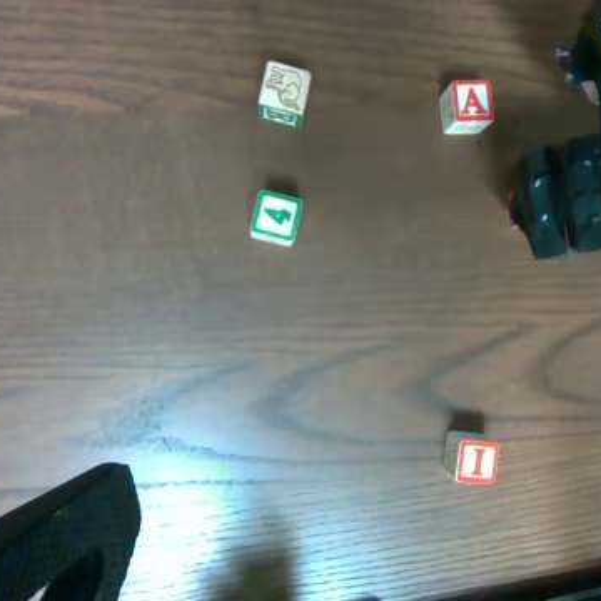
Operator: Which direction in the picture, left or right, would the cube located at [279, 207] travel if it were pushed directly toward the gripper?
Robot: Right
Operator: From the camera's view, does putting your hand on the left side of the red-bordered block located at [479, 451] and pushing move the red-bordered block located at [479, 451] toward the cube located at [279, 207]?
Robot: No
Operator: Suppose the picture is drawn on a screen starting at its bottom row. Which shows up first, the cube located at [279, 207] or the red-bordered block located at [479, 451]?
Robot: The red-bordered block
